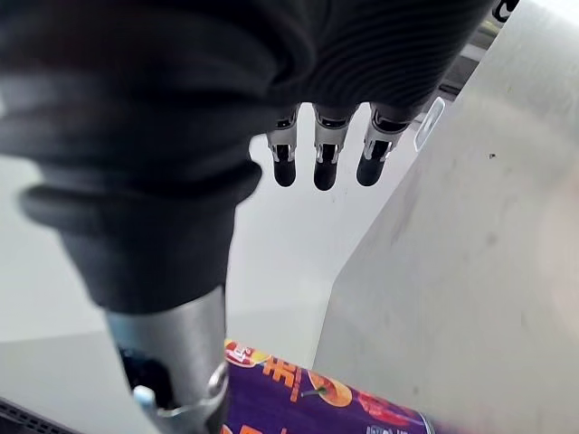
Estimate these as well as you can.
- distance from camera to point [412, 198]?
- Approx. 0.483 metres
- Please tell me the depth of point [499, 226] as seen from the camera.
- Approx. 0.246 metres
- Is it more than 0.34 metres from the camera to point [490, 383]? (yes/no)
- No
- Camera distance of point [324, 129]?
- Approx. 0.156 metres
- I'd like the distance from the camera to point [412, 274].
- Approx. 0.376 metres
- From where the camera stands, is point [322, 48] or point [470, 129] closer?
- Point [322, 48]
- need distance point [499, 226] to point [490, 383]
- Approx. 0.133 metres
